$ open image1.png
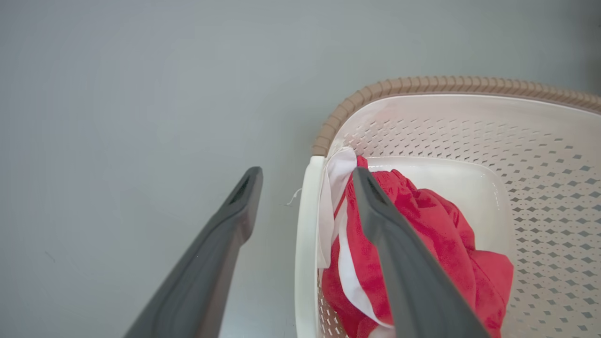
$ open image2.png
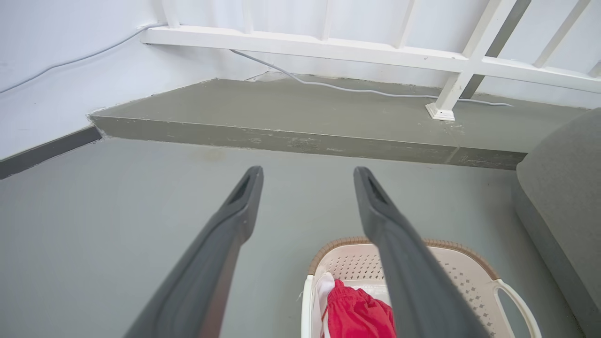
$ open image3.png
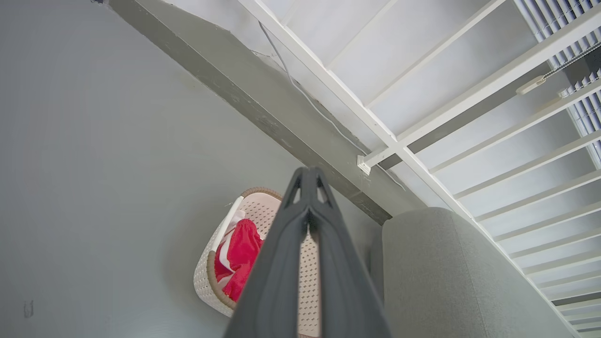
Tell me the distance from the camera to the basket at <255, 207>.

52.4 cm or so.

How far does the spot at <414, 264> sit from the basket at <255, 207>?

Around 44.2 cm, point to point.

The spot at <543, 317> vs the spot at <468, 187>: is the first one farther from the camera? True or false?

false

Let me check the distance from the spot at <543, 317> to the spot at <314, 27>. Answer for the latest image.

roughly 105.1 cm

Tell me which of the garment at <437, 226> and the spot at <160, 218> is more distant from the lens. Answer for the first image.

The farther one is the spot at <160, 218>.

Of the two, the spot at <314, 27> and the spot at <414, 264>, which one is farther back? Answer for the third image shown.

The spot at <314, 27> lies farther out.

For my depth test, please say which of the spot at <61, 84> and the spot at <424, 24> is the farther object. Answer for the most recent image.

The spot at <424, 24> is further.

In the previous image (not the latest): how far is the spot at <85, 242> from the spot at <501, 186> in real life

Somewhere around 103.7 cm.

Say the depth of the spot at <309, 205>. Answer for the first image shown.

About 12.2 cm from the camera.

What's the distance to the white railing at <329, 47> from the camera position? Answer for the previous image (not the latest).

About 58.3 cm from the camera.

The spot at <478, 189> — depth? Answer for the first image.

Approximately 28.6 cm.

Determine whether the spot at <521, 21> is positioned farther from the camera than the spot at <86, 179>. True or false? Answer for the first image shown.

true

